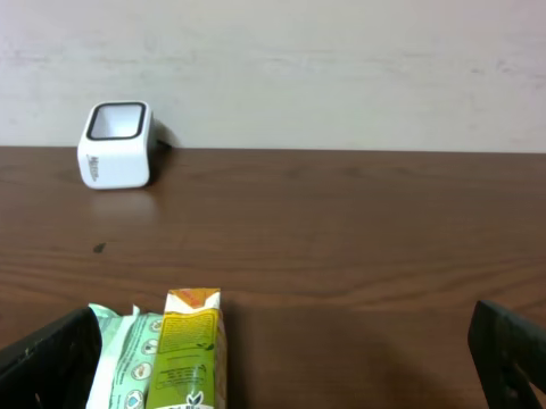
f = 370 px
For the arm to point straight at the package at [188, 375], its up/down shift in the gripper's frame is 3.8 inches down.
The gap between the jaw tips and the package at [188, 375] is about 5.1 inches.
